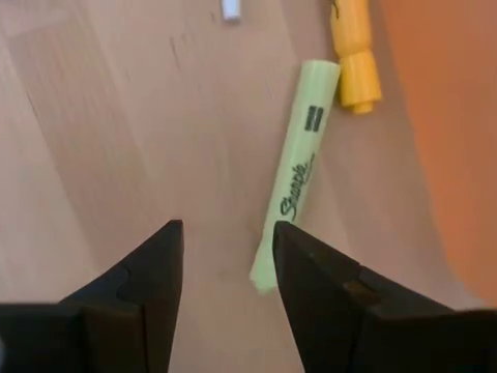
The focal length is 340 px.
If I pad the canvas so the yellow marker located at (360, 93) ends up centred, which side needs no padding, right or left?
Left

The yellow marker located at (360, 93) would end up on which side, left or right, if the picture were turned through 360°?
Right

